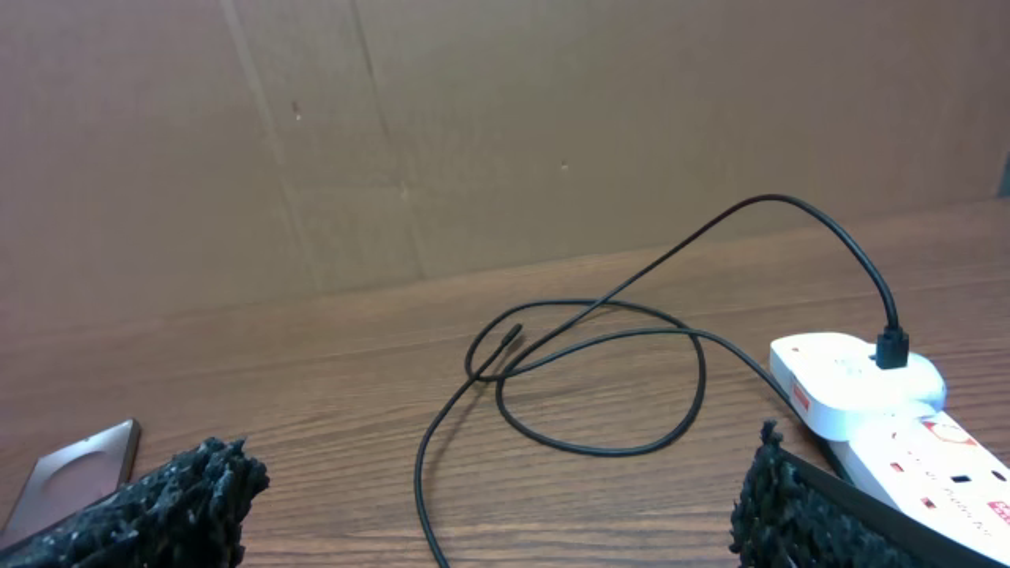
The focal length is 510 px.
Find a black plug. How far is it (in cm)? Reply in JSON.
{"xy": [892, 340], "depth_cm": 27.9}
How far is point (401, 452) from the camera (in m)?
0.38
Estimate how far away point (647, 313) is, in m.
0.48
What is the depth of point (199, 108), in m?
0.59
